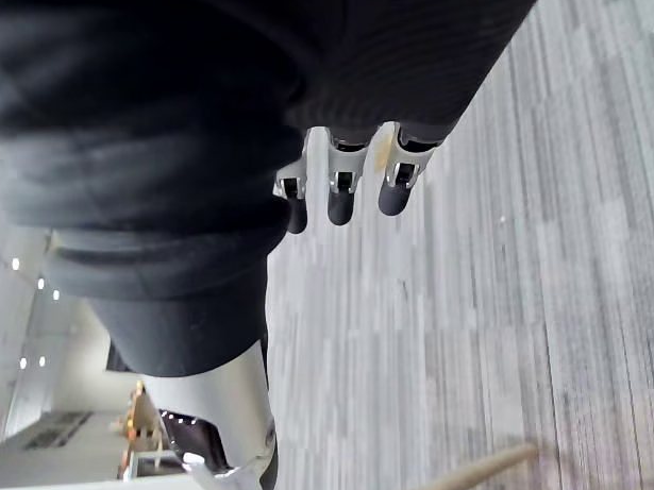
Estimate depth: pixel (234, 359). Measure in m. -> Approximately 0.066 m.
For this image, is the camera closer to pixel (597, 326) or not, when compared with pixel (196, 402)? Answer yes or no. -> no
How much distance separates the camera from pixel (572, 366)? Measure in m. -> About 0.584 m from the camera.
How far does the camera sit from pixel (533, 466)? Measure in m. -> Approximately 0.606 m.
